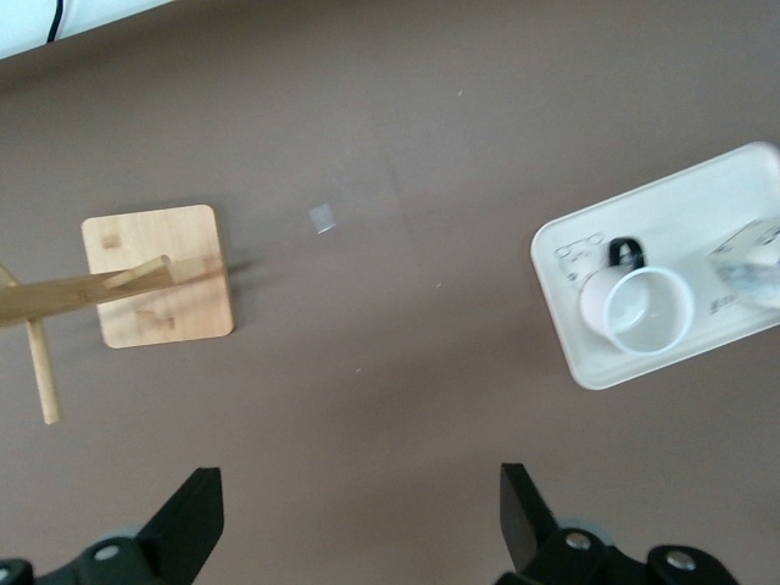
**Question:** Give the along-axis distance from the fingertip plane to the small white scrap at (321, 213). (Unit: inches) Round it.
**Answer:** 16

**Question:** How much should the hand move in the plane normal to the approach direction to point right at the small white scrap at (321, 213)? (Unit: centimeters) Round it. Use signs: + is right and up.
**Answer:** [-8, 13]

